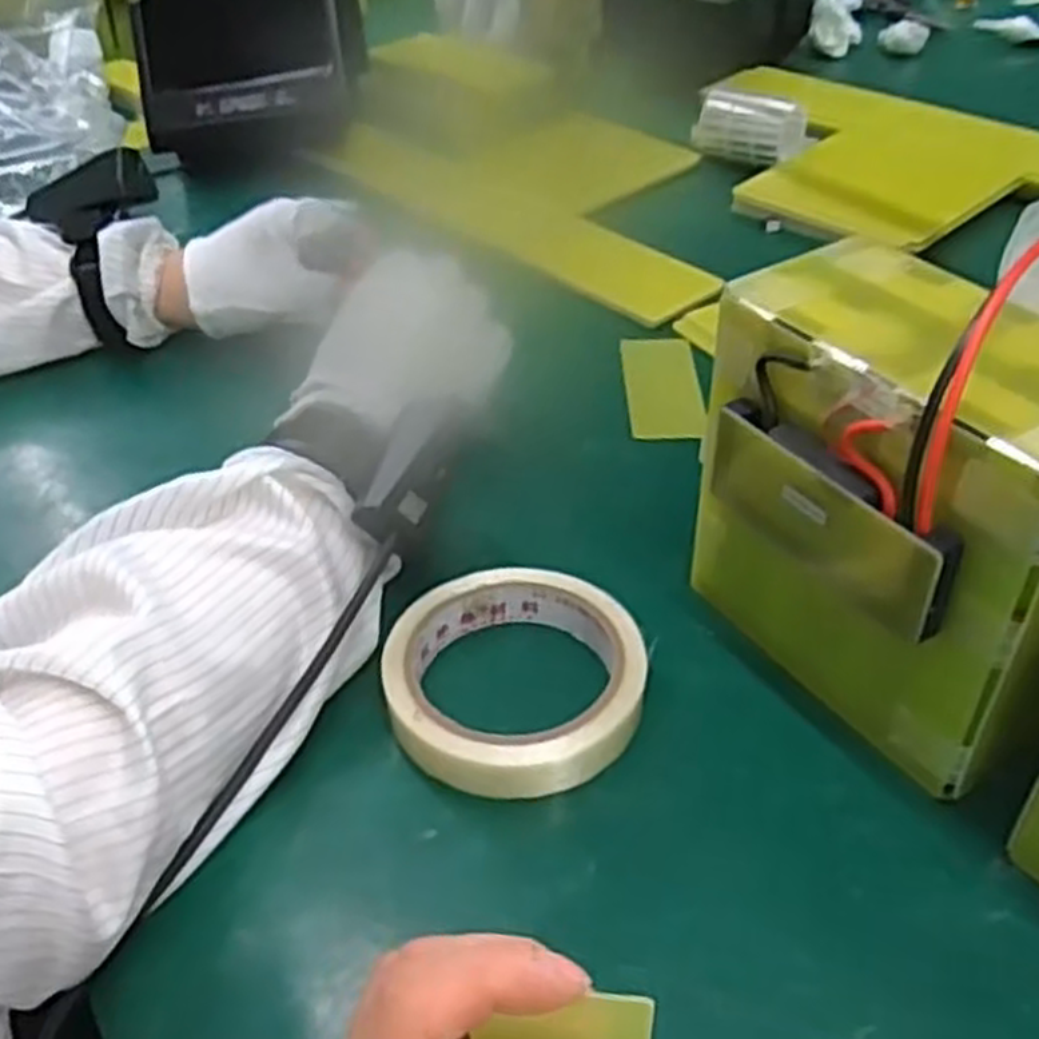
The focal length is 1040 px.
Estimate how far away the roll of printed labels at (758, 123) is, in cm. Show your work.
Edge pixels: (696, 120), (811, 140)
Physical span ≈ 8.8 cm
Span in pixels = √((811 - 696)² + (140 - 120)²) = 117 px
Depth = focal length · physical span / span in pixels = 1040 · 8.8 / 117 = 78.2 cm
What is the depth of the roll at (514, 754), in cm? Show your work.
Edge pixels: (381, 680), (647, 680)
Physical span ≈ 10.3 cm
Span in pixels = 647 - 381 = 266 px
Depth = focal length · physical span / span in pixels = 1040 · 10.3 / 266 = 40.3 cm
